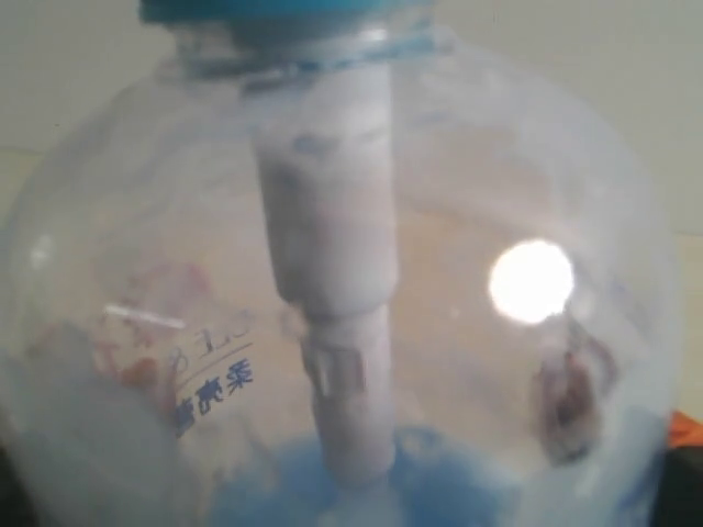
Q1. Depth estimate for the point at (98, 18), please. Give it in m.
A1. Approx. 0.457 metres

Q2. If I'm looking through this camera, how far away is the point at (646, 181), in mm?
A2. Approx. 404 millimetres

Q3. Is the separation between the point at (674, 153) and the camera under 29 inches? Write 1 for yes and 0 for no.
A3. 1

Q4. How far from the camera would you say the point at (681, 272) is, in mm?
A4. Approx. 375 millimetres

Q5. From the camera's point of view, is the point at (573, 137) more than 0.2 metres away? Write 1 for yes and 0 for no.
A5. 1

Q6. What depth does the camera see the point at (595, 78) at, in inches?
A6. Approx. 14.9 inches

